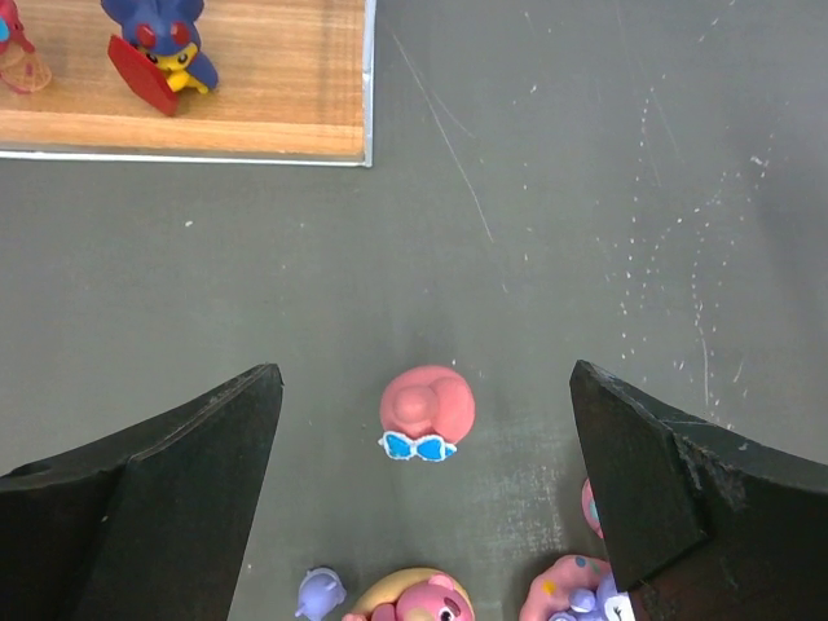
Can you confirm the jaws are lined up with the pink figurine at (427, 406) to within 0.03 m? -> no
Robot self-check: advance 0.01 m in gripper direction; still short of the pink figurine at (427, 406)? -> yes
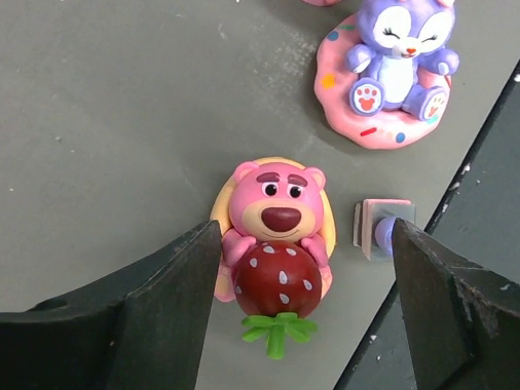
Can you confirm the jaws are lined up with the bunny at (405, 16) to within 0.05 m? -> no
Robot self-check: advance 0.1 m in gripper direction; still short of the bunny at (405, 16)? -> no
